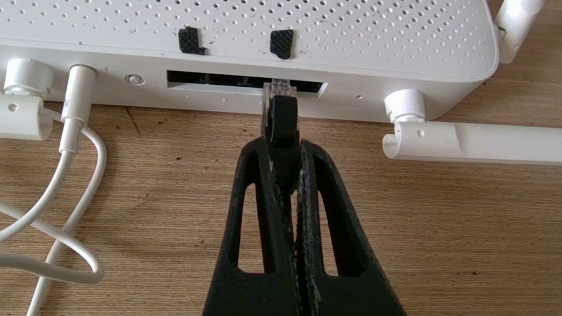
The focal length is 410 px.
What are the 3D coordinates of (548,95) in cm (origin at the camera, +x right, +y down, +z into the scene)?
(12.5, -2.9, 19.8)

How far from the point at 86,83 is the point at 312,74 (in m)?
0.073

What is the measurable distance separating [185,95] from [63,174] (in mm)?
50

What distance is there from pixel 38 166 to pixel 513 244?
0.181 meters

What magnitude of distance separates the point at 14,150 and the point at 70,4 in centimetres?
5.5

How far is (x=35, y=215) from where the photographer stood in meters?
0.108

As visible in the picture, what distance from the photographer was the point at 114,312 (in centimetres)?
12.2

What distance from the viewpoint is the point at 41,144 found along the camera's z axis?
0.448 ft

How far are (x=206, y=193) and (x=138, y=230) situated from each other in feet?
0.089

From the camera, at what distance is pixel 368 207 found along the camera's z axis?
0.510 feet

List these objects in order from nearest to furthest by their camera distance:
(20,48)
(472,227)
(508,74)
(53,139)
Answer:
(20,48) → (53,139) → (472,227) → (508,74)

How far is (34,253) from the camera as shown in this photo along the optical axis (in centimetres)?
12.3

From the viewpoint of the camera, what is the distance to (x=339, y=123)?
0.548 ft

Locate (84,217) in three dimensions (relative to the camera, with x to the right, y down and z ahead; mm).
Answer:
(-67, 20, 131)

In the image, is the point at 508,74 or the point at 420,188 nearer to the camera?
the point at 420,188

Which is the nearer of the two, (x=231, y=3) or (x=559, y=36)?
(x=231, y=3)

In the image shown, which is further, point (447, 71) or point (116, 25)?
point (447, 71)

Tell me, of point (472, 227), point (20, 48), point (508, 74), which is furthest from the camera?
point (508, 74)

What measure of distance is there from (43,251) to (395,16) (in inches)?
5.67

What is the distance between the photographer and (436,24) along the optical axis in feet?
0.487

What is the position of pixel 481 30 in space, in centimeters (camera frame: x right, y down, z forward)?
(7.3, -4.7, 15.4)

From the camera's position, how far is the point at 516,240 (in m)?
0.164

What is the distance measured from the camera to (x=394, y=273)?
0.484ft
